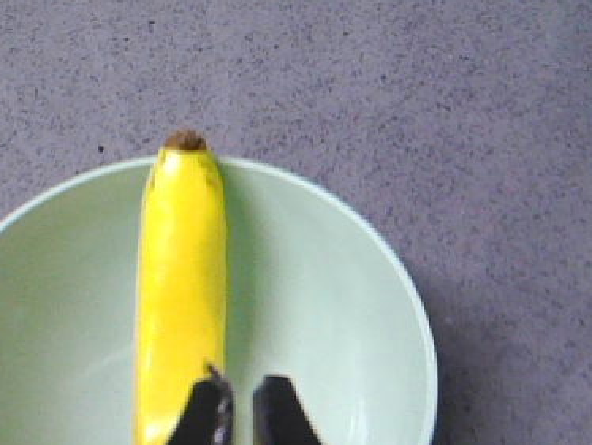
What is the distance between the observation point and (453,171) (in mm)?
462

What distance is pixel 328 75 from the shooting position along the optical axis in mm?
510

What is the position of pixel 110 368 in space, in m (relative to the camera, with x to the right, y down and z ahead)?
(-0.087, 0.069, 0.359)

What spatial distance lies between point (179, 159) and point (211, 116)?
6.86 inches

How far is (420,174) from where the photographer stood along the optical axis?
461 mm

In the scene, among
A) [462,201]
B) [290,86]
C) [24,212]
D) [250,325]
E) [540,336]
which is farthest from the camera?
[290,86]

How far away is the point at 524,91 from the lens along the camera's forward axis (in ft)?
1.65

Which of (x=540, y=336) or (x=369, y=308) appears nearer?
(x=369, y=308)

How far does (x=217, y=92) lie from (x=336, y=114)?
78mm

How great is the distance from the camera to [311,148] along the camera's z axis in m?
0.47

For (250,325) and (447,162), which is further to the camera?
(447,162)

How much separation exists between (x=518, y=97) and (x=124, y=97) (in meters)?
0.25

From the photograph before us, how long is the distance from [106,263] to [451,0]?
0.33 m

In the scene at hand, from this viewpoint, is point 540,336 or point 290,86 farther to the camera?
point 290,86

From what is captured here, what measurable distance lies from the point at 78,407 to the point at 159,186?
0.363ft

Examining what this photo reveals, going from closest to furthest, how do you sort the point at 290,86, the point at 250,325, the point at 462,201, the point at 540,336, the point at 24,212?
the point at 24,212 → the point at 250,325 → the point at 540,336 → the point at 462,201 → the point at 290,86

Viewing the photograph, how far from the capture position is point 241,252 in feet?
1.19

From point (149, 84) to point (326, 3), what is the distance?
0.469 feet

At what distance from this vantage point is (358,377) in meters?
0.34

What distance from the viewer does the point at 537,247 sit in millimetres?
431

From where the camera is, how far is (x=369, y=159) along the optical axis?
0.47 metres

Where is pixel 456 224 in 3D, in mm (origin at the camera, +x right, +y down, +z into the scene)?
(89, 1, 440)

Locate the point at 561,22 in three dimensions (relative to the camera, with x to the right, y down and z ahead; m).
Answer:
(0.177, -0.134, 0.541)
